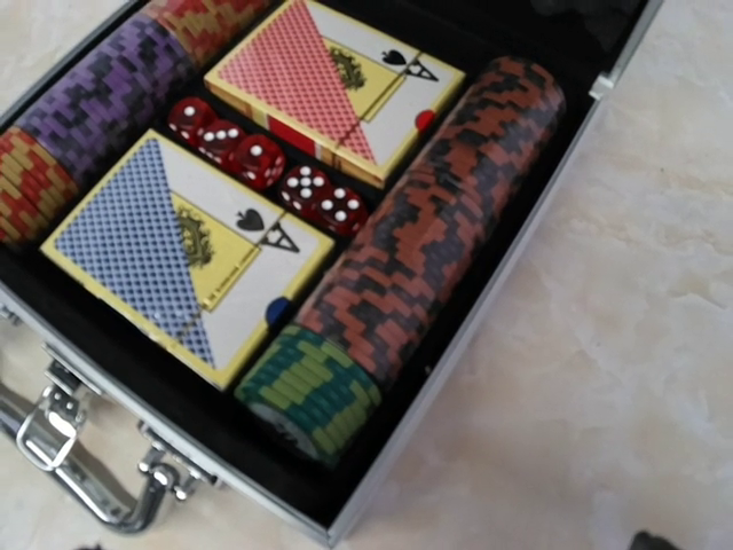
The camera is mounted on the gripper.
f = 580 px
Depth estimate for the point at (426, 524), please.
0.193 m

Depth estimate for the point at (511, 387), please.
0.213 m

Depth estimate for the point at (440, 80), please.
0.235 m

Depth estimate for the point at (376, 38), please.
0.244 m

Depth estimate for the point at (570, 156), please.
0.214 m

